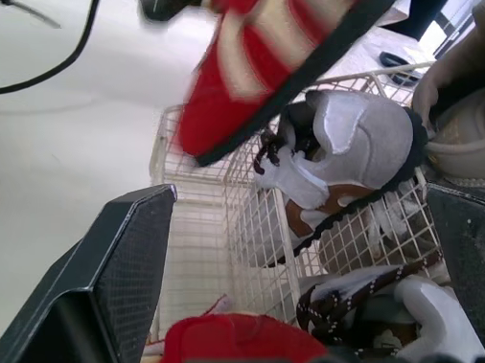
**How much jaw opening does the small grey sneaker @ 344,147 require?
[A] 37 millimeters [B] 80 millimeters**
B

**Tell me the distance between the camera and the small grey sneaker @ 344,147.
[A] 87 millimeters [B] 400 millimeters [C] 860 millimeters [D] 186 millimeters**
D

